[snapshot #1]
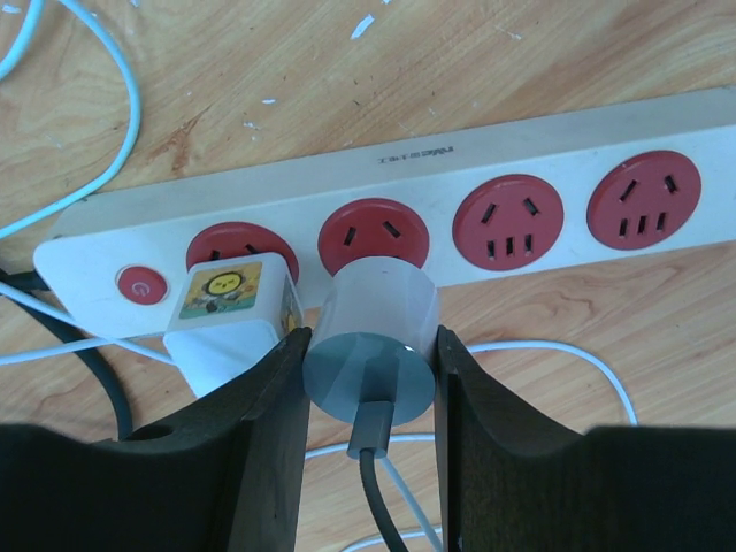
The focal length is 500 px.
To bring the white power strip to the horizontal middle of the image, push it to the right.
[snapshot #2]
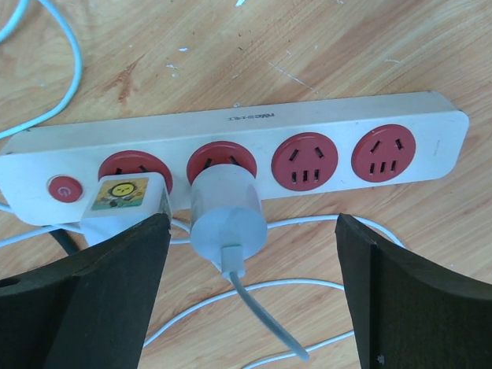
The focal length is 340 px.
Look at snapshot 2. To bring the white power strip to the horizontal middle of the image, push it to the right.
